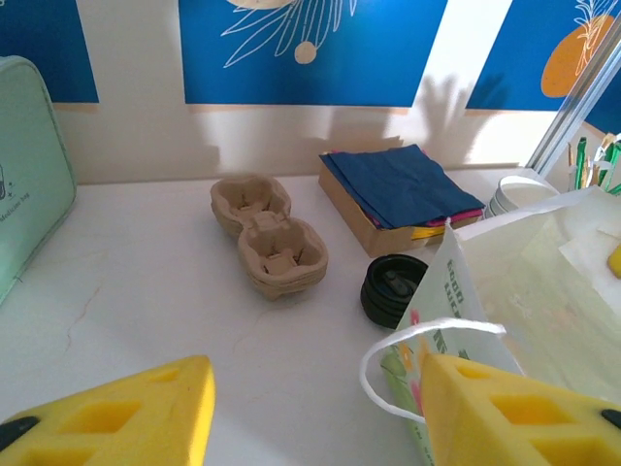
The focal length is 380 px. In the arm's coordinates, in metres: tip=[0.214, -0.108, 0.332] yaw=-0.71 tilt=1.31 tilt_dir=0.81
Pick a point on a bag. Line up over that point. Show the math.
Bag: pixel (464, 285)
Going straight down, the gripper lands: below the image
Offset right in the image ≈ 0.097 m
Offset up in the image ≈ 0.098 m
Image right, in the arm's axes = (cos(yaw), sin(yaw)) = (cos(-0.71), sin(-0.71)) = (0.758, -0.652)
Image up, in the arm's axes = (-sin(yaw), cos(yaw)) = (0.652, 0.758)
Move = offset right × image right + offset up × image up = 0.097 × (0.758, -0.652) + 0.098 × (0.652, 0.758) = (0.137, 0.011) m
Goal = tip + move = (0.214, -0.108) + (0.137, 0.011) = (0.351, -0.097) m
Length of the move = √(0.137² + 0.011²) = 0.137 m
Already lined up (within 0.02 m)? 0.137 ≥ 0.02, so no
